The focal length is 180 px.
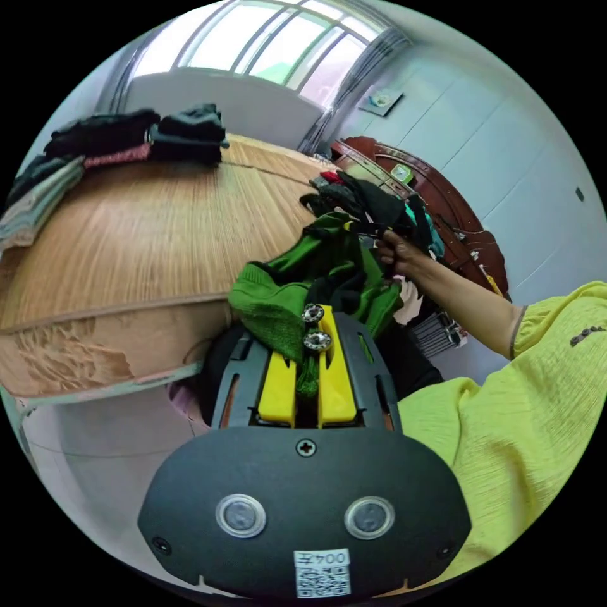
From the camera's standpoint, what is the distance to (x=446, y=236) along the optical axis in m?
1.04

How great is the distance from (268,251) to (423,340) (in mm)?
1214

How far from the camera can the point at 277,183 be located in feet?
2.31

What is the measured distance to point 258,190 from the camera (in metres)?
0.58

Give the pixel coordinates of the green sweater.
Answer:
[284,297]

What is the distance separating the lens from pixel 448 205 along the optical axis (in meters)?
1.06

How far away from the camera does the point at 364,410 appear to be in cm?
6.3

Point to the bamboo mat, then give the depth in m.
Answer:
[158,221], 0.297 m

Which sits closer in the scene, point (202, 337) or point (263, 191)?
point (202, 337)

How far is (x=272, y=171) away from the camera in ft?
2.55

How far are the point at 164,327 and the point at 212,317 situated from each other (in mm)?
89

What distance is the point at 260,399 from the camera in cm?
6.8

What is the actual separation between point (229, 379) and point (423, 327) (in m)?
1.31

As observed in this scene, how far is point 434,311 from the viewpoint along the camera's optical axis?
1009mm

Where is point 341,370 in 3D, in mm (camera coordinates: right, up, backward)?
(16, -28, -79)

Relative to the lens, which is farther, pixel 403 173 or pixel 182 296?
pixel 403 173

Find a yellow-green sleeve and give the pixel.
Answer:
(506,404)

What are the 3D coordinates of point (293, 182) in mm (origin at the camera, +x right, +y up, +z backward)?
(-71, 675, -803)

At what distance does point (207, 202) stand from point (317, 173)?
3.696 ft
